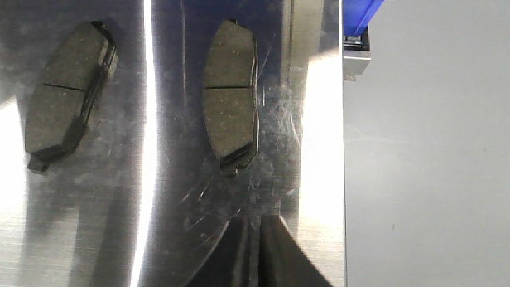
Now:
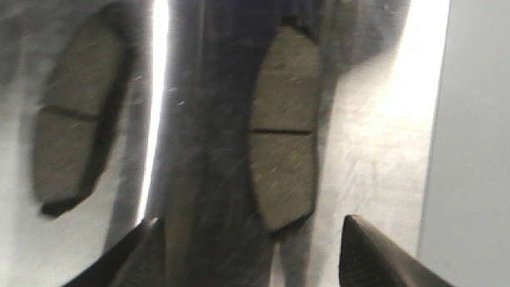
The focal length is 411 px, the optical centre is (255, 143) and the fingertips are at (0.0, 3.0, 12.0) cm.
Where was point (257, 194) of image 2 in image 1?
[210, 131]
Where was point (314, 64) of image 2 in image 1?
[248, 42]
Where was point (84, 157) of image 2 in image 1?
[71, 115]
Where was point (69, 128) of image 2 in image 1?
[60, 96]
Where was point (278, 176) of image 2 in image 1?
[225, 117]
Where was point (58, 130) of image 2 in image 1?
[50, 98]
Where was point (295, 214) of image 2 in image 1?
[240, 143]
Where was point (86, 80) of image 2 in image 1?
[76, 63]
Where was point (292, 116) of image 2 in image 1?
[233, 76]
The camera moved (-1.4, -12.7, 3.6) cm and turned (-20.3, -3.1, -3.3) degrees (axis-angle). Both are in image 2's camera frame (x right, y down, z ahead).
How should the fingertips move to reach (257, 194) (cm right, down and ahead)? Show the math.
In image 1: (210, 131)
Lens distortion: small
Corrected for the turn = (210, 131) rotated by (20.3, 3.1, 3.3) degrees = (235, -25)
Shift in y = -25 - 194 = -219 px
Pixels from centre = -25 - 143 = -168 px
Depth = (focal length · move down - pixels from centre · move ahead) / shift = (411 · (-12.7) - (-168) · 3.6) / (-219) = (-5219.7 - (-604.8)) / (-219) = -4614.9 / (-219) = 21.1 cm
Right of the camera = (x - centre x) · depth / focal length = (257 - 255) · 21.1 / 411 = 0.1 cm
Down from the camera = (y - centre y) · depth / focal length = (194 - 143) · 21.1 / 411 = 2.6 cm
Offset = (right, down, depth) - fingertips = (0.1, 2.6, 21.1) - (0.0, 3.0, 12.0) = (0.1, -0.4, 9.1) cm
Would the fingertips close on that exact spot? no
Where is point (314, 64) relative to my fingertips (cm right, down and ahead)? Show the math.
In image 1: (248, 42)
Lens distortion: small
Corrected for the turn = (248, 42) rotated by (20.3, 3.1, 3.3) degrees = (283, -135)
Shift in y = -135 - 64 = -199 px
Pixels from centre = -135 - 143 = -278 px
Depth = (focal length · move down - pixels from centre · move ahead) / shift = (411 · (-12.7) - (-278) · 3.6) / (-199) = (-5219.7 - (-1000.8)) / (-199) = -4218.9 / (-199) = 21.2 cm
Right of the camera = (x - centre x) · depth / focal length = (314 - 255) · 21.2 / 411 = 3.0 cm
Down from the camera = (y - centre y) · depth / focal length = (64 - 143) · 21.2 / 411 = -4.1 cm
Offset = (right, down, depth) - fingertips = (3.0, -4.1, 21.2) - (0.0, 3.0, 12.0) = (3.0, -7.1, 9.2) cm
Would the fingertips close on that exact spot? no
